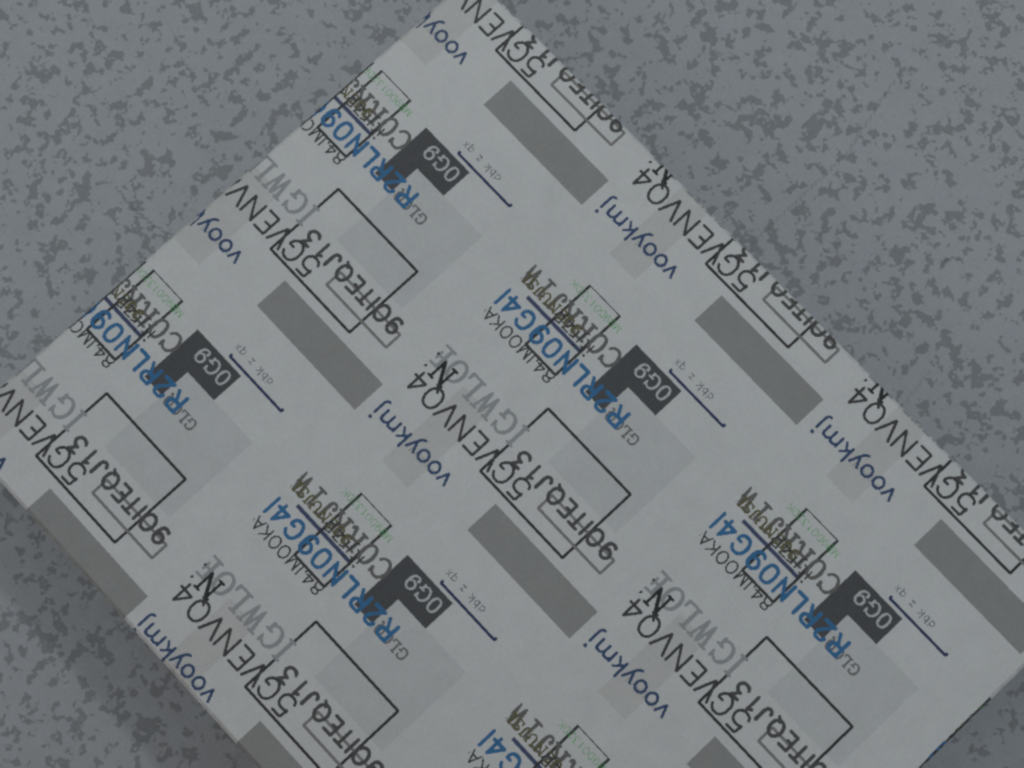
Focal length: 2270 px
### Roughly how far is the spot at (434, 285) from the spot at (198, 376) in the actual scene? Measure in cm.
I get 6.1 centimetres.

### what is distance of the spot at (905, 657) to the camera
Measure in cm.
About 53.5 centimetres from the camera.

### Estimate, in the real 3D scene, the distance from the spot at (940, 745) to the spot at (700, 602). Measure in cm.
About 6.5 centimetres apart.

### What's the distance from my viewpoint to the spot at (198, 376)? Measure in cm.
The depth is 54.8 centimetres.

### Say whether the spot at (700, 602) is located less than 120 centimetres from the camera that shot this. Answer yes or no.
yes

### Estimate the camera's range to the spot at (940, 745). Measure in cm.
Depth: 53.1 centimetres.

